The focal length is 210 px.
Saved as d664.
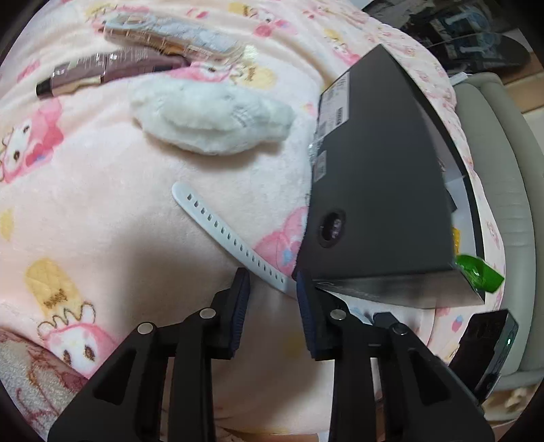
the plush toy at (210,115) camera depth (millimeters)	95
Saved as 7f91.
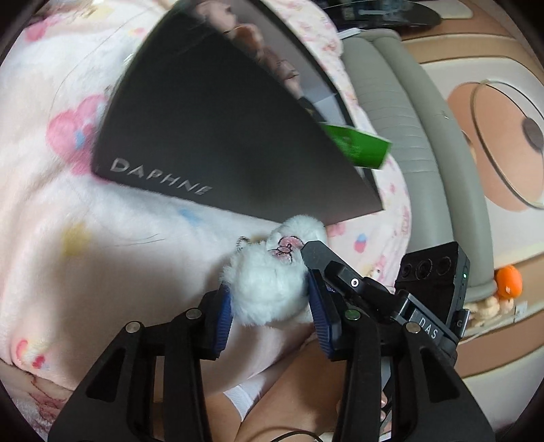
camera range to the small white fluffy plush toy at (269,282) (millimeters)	104
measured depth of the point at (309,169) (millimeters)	108
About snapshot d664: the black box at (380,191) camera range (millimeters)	108
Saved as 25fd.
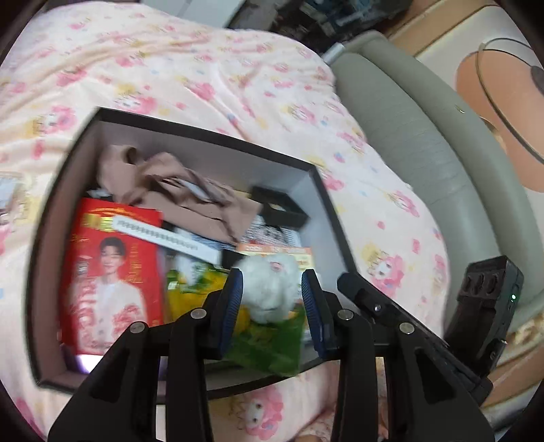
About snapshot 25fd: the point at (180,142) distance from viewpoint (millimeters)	198
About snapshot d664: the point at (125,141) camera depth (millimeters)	95
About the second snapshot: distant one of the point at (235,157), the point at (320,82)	point at (320,82)
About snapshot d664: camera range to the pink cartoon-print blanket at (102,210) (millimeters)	82
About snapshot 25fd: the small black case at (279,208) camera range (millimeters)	279
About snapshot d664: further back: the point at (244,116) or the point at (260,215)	point at (260,215)
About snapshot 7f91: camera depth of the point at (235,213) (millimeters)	168
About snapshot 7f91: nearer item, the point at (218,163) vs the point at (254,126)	point at (254,126)
